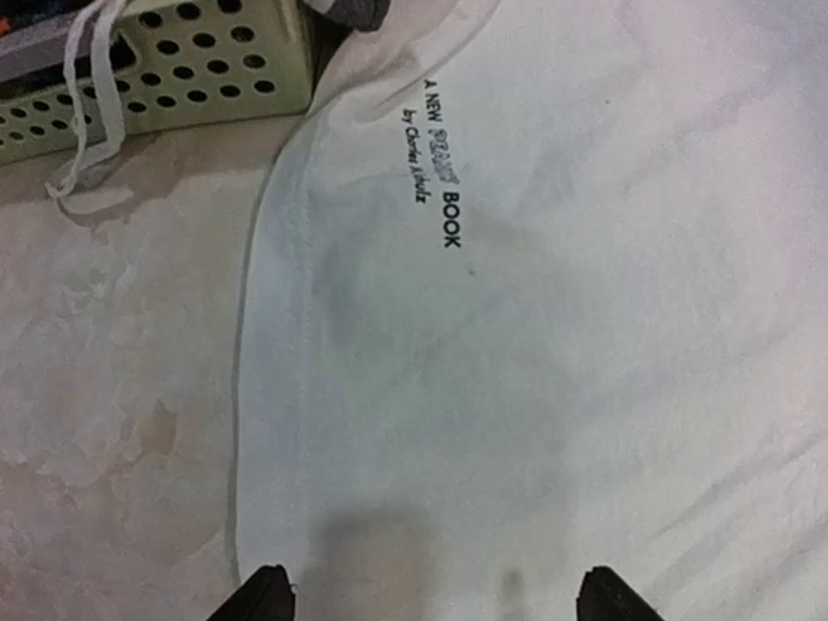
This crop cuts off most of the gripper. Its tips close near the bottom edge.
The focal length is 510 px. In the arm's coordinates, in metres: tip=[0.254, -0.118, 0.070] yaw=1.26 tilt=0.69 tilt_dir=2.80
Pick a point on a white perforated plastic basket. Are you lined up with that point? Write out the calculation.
White perforated plastic basket: pixel (219, 48)
Where the gripper would land if it went straight down: (429, 545)
Error right in the picture ≈ -0.077 m
Error up in the picture ≈ 0.164 m
Picture right, in the arm's axes = (cos(yaw), sin(yaw)) = (cos(1.26), sin(1.26)) = (0.306, 0.952)
Picture up, in the arm's axes = (-sin(yaw), cos(yaw)) = (-0.952, 0.306)
Move = error right * picture right + error up * picture up = -0.077 * (0.306, 0.952) + 0.164 * (-0.952, 0.306) = (-0.180, -0.023) m
Target = tip + move = (0.254, -0.118) + (-0.180, -0.023) = (0.074, -0.141) m
Length of the move = sqrt((-0.180)^2 + (-0.023)^2) = 0.181 m
Lined up (within 0.02 m)? 0.181 >= 0.02, so no
